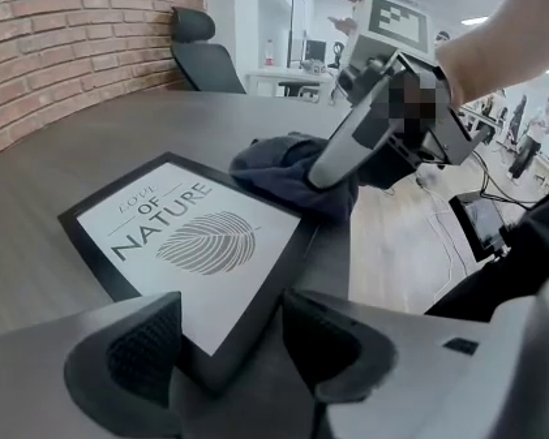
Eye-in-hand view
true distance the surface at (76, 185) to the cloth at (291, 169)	0.26 meters
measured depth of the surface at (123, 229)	0.14 meters
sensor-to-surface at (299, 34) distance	1.84 meters
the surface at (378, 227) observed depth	1.31 meters
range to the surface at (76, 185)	0.17 meters
